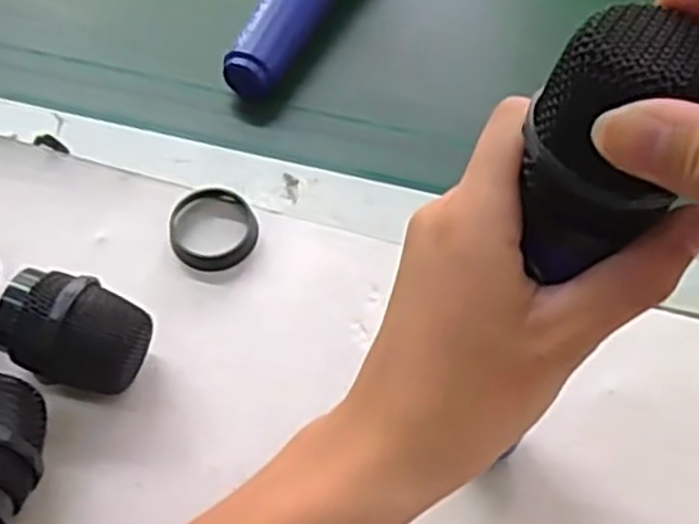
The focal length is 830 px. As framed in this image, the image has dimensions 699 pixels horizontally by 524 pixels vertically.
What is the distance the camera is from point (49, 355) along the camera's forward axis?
0.346 metres

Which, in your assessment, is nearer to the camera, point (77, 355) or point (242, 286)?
point (77, 355)

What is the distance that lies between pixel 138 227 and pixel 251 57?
0.398 ft

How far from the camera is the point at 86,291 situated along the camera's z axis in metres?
0.358

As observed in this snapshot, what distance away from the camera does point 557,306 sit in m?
0.241

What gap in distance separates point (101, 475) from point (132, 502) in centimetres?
1.8

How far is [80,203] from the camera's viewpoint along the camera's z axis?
1.425 feet

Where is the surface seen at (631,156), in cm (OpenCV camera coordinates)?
(6.8, -2.5, 20.0)

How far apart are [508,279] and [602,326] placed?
0.032 meters

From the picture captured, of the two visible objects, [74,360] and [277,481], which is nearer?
[277,481]

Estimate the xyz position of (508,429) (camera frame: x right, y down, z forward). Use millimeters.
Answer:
(48, 50, 244)

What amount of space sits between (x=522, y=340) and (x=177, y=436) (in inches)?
7.42

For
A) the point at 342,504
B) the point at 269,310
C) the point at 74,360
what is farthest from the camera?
the point at 269,310

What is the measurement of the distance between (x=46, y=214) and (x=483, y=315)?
275 millimetres

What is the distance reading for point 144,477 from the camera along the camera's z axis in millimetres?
357

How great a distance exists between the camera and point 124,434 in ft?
1.197

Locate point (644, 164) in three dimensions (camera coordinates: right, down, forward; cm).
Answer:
(7.1, -2.3, 19.9)

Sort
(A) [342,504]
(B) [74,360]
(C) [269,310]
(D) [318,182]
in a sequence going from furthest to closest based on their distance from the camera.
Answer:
(D) [318,182], (C) [269,310], (B) [74,360], (A) [342,504]

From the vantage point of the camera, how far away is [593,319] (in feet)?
0.792

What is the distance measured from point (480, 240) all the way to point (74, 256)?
0.248 metres

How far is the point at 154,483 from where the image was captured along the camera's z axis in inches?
14.04

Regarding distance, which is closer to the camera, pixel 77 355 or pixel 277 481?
pixel 277 481

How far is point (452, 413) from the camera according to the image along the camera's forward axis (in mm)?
241
